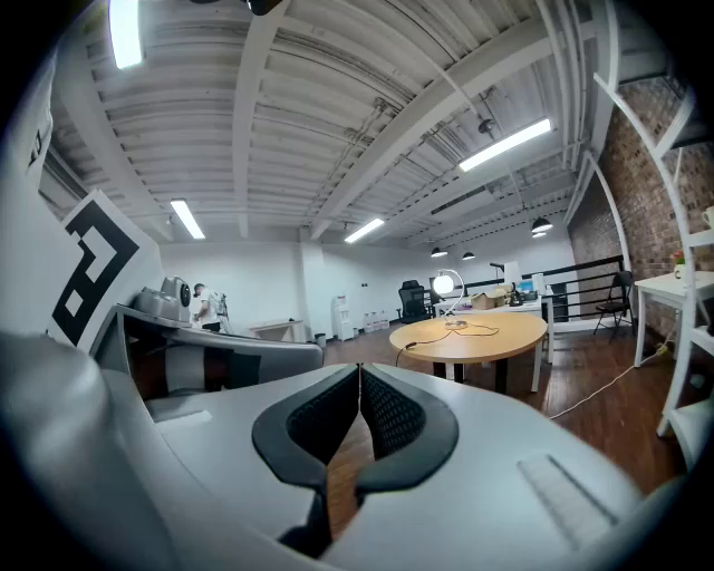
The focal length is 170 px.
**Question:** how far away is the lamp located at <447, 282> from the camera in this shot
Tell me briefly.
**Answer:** Depth: 1.04 m.

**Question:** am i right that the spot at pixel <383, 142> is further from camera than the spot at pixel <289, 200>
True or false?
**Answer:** false

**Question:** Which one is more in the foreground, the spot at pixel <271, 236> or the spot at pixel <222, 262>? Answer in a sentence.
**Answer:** The spot at pixel <222, 262> is closest.

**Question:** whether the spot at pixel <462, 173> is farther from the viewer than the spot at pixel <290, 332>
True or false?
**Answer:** false

